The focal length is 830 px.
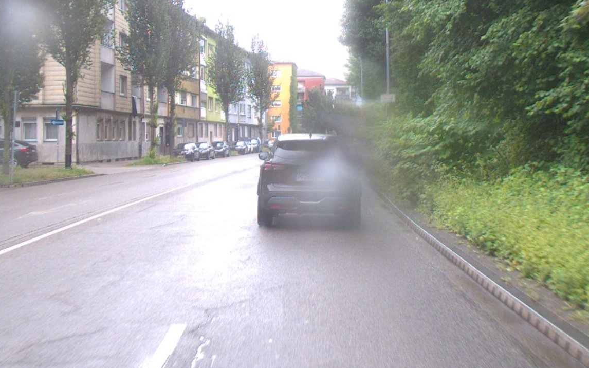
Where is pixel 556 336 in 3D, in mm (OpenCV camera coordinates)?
(2055, 1140, 6521)

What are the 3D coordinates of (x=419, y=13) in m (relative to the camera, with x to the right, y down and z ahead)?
(2.40, -3.11, 15.66)

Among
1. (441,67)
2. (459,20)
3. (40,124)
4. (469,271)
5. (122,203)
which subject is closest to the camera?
(469,271)

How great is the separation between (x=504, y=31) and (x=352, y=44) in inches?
1273

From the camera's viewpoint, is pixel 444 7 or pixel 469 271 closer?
pixel 469 271

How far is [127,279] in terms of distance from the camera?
9113 millimetres

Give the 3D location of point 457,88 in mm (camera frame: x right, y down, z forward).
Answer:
(3539, -1978, 17867)

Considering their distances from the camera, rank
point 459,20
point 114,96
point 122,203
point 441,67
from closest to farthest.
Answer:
point 459,20, point 441,67, point 122,203, point 114,96

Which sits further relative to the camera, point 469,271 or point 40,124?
point 40,124

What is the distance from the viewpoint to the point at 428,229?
1321cm

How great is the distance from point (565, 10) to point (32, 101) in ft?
113

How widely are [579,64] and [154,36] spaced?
43.5 meters

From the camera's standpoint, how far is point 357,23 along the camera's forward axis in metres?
45.9

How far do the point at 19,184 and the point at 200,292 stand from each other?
74.5 feet

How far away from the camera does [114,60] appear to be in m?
57.7

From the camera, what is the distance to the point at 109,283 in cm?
889

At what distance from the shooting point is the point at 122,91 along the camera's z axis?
60.0 m

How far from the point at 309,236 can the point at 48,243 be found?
13.1 feet

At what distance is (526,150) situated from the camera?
18.8 m

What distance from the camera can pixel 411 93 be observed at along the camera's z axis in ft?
133

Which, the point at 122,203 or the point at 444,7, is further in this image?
the point at 122,203

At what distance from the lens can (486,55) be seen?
14222 mm

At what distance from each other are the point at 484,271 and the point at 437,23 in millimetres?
6879
